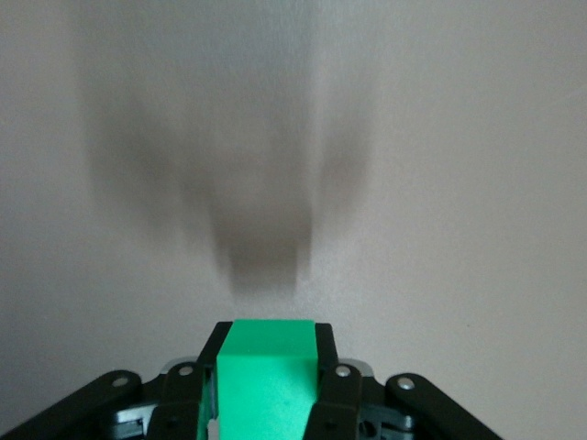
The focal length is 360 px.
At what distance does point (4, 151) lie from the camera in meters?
0.171

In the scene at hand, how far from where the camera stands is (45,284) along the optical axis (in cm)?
19.0

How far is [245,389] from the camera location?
0.127 metres

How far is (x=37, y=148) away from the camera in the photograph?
17.2 centimetres

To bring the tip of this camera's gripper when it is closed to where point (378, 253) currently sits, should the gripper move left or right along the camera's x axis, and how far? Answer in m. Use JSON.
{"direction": "right", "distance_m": 0.056}

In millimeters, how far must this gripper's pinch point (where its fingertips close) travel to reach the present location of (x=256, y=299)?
44

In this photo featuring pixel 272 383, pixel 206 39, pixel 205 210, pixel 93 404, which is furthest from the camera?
pixel 205 210

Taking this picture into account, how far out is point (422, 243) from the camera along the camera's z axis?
0.196 m

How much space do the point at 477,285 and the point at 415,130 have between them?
0.099 meters

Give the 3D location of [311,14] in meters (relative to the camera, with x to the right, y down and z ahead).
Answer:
(0.007, -0.096, 0.162)

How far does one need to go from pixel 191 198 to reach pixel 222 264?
0.040 meters

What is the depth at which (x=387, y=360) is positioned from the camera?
0.218 m

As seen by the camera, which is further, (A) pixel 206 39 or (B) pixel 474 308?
(B) pixel 474 308

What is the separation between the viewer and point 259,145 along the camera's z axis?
0.576 ft

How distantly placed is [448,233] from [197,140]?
0.141m

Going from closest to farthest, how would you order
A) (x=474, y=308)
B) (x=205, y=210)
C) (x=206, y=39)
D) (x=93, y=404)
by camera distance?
(x=93, y=404) → (x=206, y=39) → (x=205, y=210) → (x=474, y=308)

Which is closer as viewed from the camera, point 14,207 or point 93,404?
point 93,404

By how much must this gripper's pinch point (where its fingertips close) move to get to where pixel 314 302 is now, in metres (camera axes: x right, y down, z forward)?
(0.021, -0.017, 0.040)

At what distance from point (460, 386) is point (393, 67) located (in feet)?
0.641

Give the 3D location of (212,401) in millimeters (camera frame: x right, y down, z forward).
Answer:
(-29, 62, 124)

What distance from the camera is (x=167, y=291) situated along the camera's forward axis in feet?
0.648

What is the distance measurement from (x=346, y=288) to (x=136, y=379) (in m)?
0.121

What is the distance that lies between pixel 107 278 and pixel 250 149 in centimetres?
10.6

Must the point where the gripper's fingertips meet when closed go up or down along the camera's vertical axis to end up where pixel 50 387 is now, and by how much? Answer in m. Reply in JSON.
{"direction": "down", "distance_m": 0.036}

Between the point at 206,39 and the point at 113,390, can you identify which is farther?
the point at 206,39

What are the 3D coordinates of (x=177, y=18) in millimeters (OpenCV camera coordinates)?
(-54, -93, 160)

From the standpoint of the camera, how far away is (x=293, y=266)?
19.7 cm
